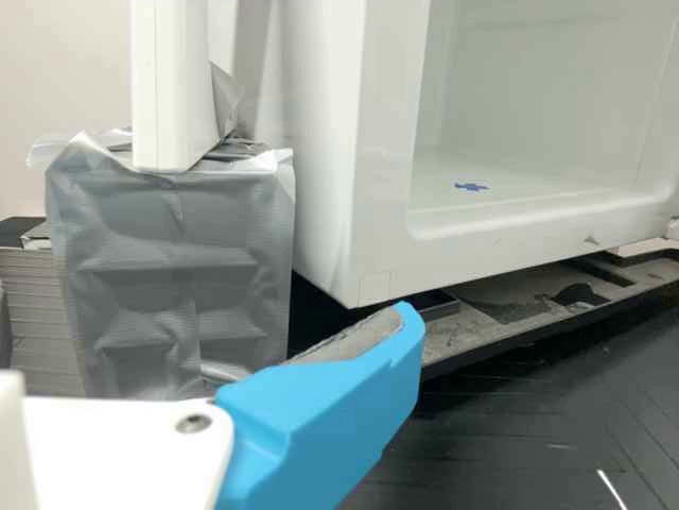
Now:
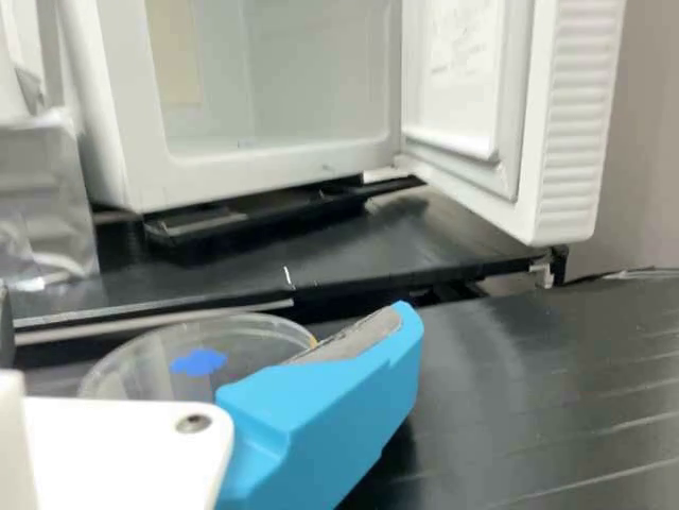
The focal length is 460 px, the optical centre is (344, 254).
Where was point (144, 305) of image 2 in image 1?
out of view
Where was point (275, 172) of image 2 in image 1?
[528, 247]
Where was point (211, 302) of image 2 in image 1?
out of view
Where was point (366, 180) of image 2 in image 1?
[626, 252]
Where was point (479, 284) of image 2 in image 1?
out of view
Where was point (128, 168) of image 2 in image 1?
[353, 244]
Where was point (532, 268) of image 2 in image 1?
out of view
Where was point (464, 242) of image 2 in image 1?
out of view
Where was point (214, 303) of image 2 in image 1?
out of view
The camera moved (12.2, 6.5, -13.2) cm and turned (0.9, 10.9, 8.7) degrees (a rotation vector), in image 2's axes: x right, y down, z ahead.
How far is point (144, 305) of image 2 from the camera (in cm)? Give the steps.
Match in image 1: out of view, so can't triangulate
Estimated depth ≈ 29.2 cm
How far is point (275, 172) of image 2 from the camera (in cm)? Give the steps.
Match in image 1: (528, 247)
Lens distortion: small
Without the rotation = (528, 247) rotated by (-0.9, -10.9, -8.7) degrees = (430, 235)
Shift in x = 430 - 275 = 155 px
Pixels from centre = 430 - 344 = 86 px
Depth = (focal length · move right - pixels from centre · move ahead) / shift = (460 · 12.2 - 86 · (-13.2)) / 155 = (5612 - (-1135.2)) / 155 = 6747.2 / 155 = 43.5 cm
